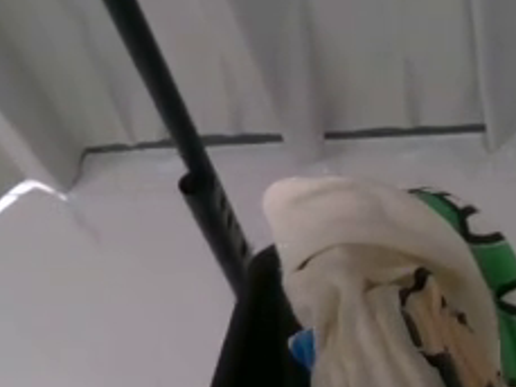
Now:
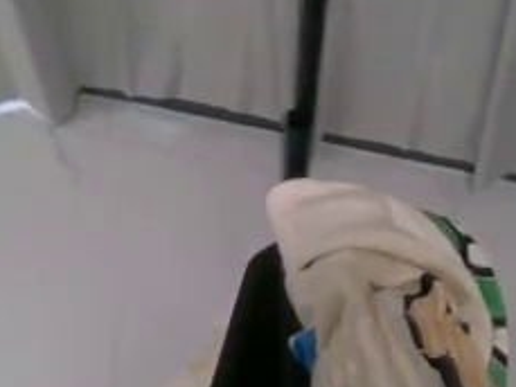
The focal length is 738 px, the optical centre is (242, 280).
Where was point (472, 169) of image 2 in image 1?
[483, 129]
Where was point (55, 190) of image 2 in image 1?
[78, 257]
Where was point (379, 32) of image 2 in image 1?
[344, 21]
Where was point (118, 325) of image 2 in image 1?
[159, 377]
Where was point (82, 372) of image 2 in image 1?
out of view
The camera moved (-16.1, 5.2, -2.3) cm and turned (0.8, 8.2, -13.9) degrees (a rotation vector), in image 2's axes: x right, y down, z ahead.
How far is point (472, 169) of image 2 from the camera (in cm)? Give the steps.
Match in image 1: (483, 129)
Lens distortion: small
With the camera's turn undone = (483, 129) rotated by (-0.8, -8.2, 13.9) degrees = (398, 192)
Parallax in x = 398 - 472 = -74 px
Pixels from centre = 398 - 242 = 156 px
Depth = (focal length * move right - pixels from centre * move ahead) / parallax = (738 * (-16.1) - 156 * (-2.3)) / (-74) = (-11881.8 - (-358.8)) / (-74) = -11523 / (-74) = 155.7 cm
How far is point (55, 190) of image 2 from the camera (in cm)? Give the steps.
Match in image 1: (78, 257)
Lens distortion: small
With the camera's turn undone = (78, 257) rotated by (-0.8, -8.2, 13.9) degrees = (-26, 213)
Parallax in x = -26 - 55 = -81 px
Pixels from centre = -26 - 242 = -268 px
Depth = (focal length * move right - pixels from centre * move ahead) / parallax = (738 * (-16.1) - (-268) * (-2.3)) / (-81) = (-11881.8 - 616.4) / (-81) = -12498.2 / (-81) = 154.3 cm
